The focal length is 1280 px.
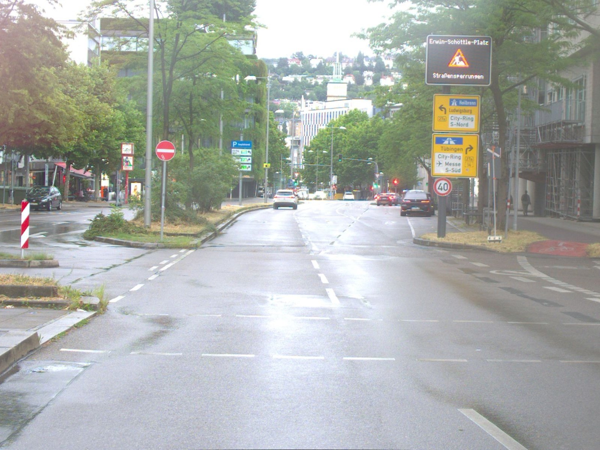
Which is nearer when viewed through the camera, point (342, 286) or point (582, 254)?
point (342, 286)

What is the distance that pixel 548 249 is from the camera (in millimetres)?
37650

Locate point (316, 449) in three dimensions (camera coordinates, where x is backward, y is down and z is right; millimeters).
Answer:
(-8120, 1405, 106)

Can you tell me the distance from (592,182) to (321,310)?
58.2 m

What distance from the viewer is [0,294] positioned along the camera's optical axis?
16985 mm

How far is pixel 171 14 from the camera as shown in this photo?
48.6 metres

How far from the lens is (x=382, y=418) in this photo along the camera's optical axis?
930 centimetres

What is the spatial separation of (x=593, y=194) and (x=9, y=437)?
6155 centimetres

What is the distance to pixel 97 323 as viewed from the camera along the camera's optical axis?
50.0 ft

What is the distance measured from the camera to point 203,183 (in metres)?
55.0

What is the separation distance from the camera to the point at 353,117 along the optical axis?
42.3 m

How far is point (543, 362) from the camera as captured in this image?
12688 millimetres

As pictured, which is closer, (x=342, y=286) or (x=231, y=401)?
(x=231, y=401)

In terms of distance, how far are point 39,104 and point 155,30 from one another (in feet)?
75.8

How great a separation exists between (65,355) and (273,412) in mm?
3479

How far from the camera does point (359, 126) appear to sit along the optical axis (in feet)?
138

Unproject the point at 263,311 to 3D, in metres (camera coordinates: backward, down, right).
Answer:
(-17.36, 1.17, -0.49)

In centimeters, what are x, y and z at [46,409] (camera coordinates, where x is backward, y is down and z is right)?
(-934, 134, -185)

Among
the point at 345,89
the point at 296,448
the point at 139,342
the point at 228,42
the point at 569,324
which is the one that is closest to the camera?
the point at 296,448

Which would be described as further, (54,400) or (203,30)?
(203,30)

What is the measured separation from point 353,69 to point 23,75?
1468 inches

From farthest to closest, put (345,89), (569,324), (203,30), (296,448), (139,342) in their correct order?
(203,30), (345,89), (569,324), (139,342), (296,448)

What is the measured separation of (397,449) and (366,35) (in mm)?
39895
